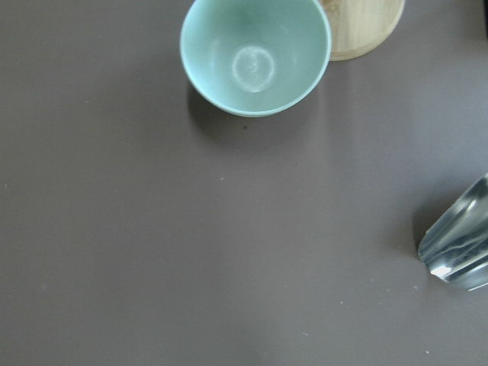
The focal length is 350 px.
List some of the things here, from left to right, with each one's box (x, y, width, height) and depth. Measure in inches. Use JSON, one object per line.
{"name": "light green bowl", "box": [180, 0, 151, 117], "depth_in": 14.4}
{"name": "round wooden board", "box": [319, 0, 86, 61], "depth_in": 14.4}

